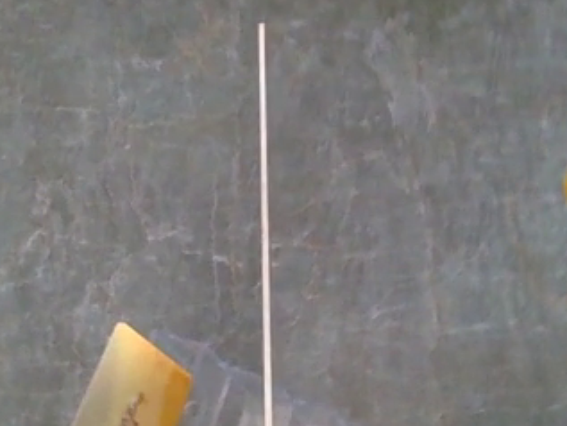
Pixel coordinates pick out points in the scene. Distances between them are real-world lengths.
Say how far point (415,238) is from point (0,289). 24.5 cm
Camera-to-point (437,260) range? 38.9 cm
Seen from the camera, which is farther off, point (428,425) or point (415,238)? Point (415,238)
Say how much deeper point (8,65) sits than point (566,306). 15.7 cm
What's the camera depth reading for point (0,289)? 41.5 cm
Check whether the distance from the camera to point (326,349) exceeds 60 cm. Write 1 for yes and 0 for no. 0
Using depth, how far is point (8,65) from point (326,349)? 32.7 cm
